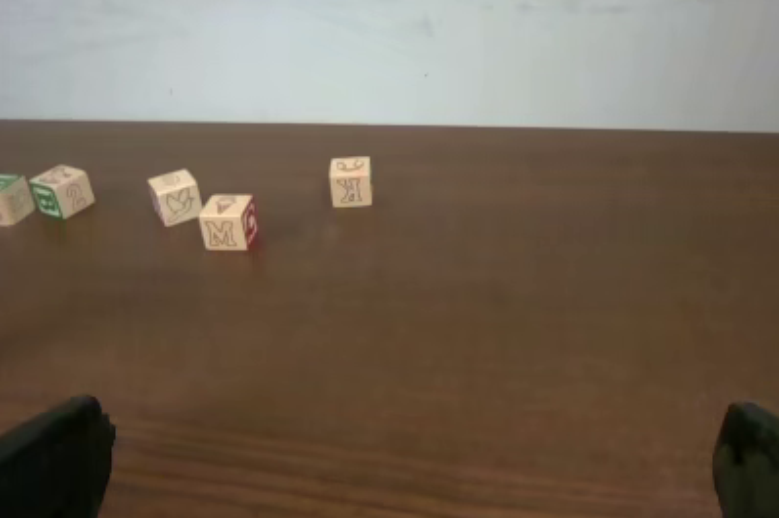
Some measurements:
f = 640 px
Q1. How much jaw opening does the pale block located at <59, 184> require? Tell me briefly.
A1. That'd be about 44 millimetres.

